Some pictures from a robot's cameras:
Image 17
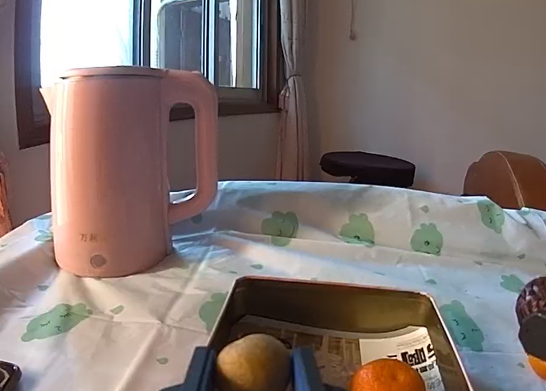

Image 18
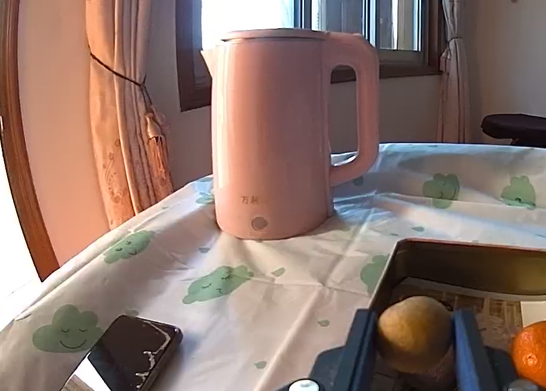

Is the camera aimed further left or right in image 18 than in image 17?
Left
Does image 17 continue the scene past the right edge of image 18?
Yes
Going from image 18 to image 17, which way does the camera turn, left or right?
Right
